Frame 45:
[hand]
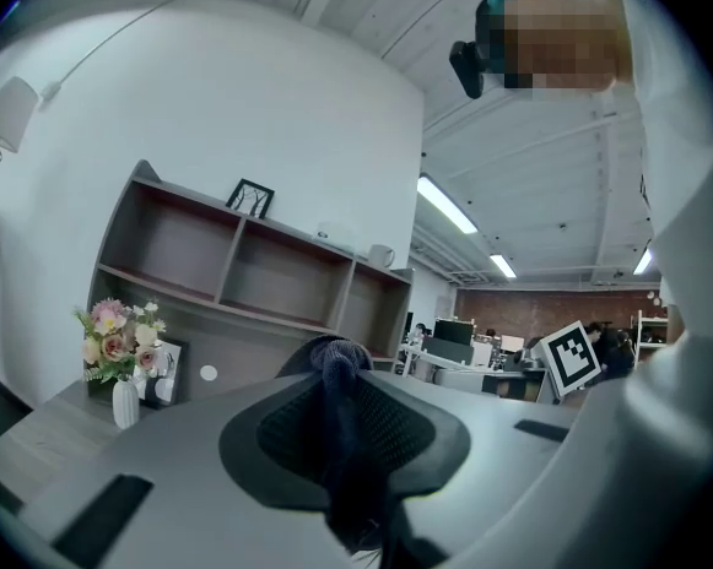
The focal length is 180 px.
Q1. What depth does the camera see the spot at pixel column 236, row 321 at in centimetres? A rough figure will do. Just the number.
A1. 46

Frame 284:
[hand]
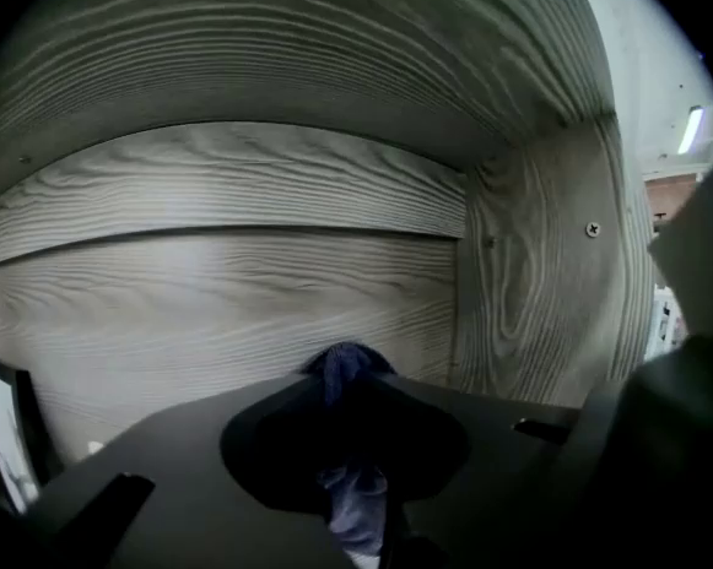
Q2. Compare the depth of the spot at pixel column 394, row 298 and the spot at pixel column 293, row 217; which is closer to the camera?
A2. spot at pixel column 293, row 217

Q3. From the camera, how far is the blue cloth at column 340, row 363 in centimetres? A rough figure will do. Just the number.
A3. 10

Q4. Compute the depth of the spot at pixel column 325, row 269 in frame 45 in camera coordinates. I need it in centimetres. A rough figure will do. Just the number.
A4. 62

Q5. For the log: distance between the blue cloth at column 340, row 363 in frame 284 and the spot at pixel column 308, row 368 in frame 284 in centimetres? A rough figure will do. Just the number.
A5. 2

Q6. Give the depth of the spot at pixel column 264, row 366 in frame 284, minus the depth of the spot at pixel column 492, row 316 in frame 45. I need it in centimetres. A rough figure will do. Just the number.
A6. -407

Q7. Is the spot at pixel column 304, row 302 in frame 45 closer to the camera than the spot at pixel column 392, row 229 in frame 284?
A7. No

